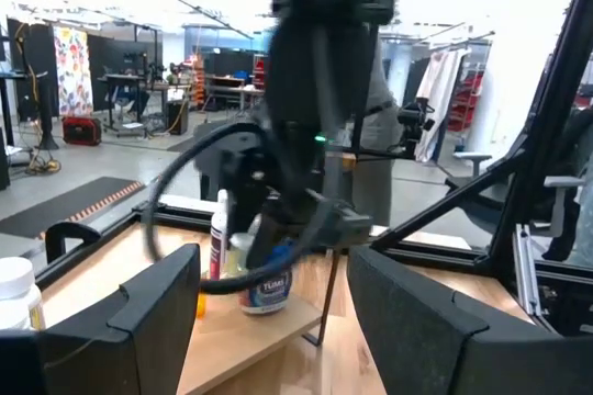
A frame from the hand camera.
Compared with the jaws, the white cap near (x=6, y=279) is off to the left.
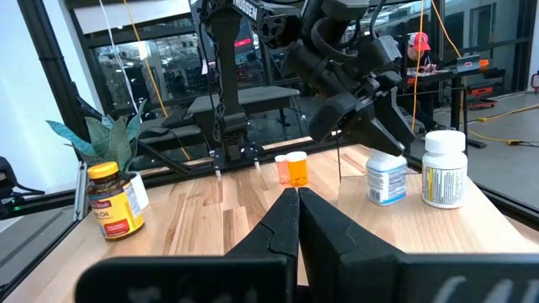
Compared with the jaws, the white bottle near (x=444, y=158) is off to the right.
